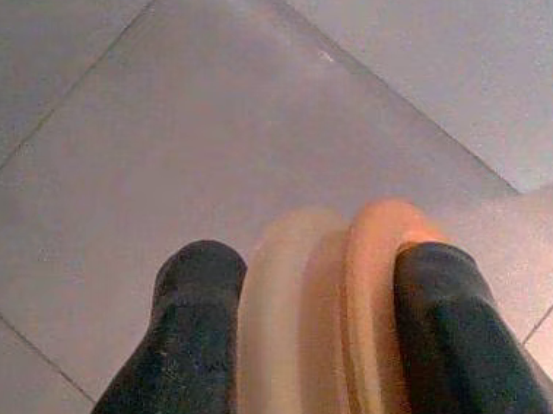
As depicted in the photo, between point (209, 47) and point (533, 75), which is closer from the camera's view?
point (533, 75)

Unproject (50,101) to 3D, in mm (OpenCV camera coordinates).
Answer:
(-267, -124, 708)

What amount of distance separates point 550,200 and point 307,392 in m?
0.67

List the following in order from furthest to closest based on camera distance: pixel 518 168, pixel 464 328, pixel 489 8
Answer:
pixel 518 168
pixel 489 8
pixel 464 328

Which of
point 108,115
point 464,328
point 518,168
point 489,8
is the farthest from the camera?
point 108,115

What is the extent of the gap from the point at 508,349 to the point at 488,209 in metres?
0.63

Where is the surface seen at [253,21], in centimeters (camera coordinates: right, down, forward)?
(-2.8, -22.0, 71.6)

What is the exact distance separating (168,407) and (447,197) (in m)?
0.64

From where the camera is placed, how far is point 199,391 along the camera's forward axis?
0.201ft

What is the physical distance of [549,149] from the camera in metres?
0.55

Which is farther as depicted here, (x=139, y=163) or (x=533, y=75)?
(x=139, y=163)

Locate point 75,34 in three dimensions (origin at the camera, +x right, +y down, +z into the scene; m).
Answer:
(-0.241, -0.206, 0.721)

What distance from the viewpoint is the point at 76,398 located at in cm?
65.1

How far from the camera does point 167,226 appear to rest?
679 mm

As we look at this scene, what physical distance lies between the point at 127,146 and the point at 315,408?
65.8 cm

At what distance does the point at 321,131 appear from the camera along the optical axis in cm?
68.6

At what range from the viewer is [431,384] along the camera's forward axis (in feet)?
0.22

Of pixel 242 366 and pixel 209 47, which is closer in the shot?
pixel 242 366

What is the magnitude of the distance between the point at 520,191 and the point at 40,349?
1.853ft

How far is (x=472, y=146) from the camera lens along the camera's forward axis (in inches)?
26.34

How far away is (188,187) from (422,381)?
629 millimetres

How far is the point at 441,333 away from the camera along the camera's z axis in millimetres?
68

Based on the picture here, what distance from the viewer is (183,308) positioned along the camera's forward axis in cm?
7.2
